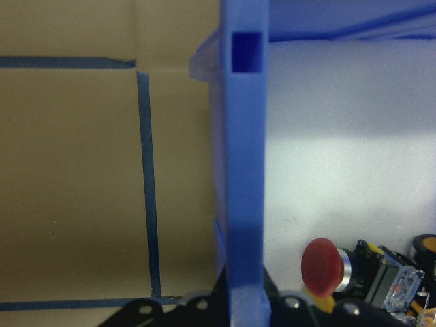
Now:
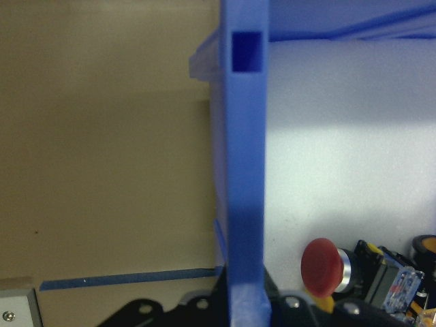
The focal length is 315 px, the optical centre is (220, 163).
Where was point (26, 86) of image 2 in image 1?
out of view
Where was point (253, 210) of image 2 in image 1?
moved
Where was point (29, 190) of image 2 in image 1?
out of view
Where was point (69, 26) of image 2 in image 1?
out of view
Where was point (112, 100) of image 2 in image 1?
out of view
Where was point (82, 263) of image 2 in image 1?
out of view
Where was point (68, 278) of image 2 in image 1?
out of view
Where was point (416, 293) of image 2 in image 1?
moved
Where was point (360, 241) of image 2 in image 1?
moved
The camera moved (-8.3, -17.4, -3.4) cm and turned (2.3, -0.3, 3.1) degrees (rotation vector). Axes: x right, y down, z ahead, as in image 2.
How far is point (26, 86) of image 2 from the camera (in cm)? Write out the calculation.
Same point in image 1: out of view, so can't triangulate
Depth: about 25.8 cm
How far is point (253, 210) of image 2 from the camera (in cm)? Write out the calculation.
Same point in image 1: it moved, so can't triangulate
Depth: about 8.8 cm
